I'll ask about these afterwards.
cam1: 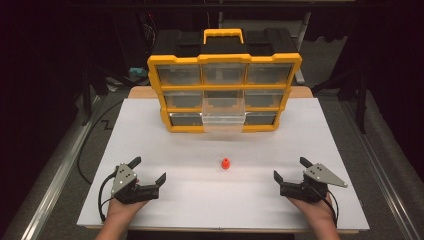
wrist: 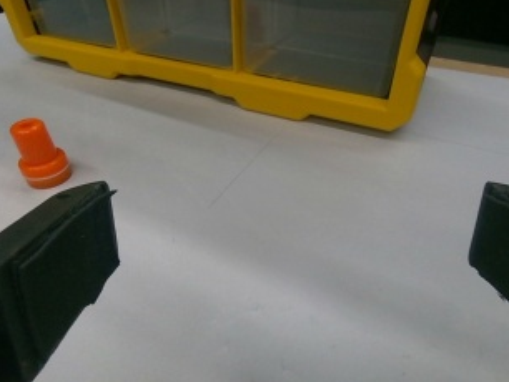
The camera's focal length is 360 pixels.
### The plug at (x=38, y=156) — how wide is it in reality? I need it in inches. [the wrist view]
0.9 inches

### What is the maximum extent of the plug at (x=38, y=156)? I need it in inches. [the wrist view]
1.6 inches

